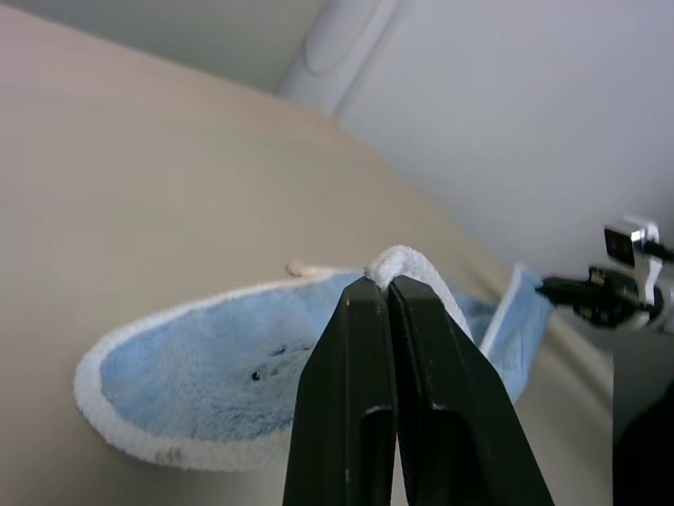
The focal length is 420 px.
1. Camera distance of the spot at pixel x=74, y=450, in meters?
0.16
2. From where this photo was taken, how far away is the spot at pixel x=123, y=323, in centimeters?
21
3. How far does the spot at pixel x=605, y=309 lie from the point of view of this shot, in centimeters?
42
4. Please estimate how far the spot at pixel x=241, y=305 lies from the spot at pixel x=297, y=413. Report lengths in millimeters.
202
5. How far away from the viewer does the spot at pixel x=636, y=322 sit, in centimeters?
40
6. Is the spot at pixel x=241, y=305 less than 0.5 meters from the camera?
yes
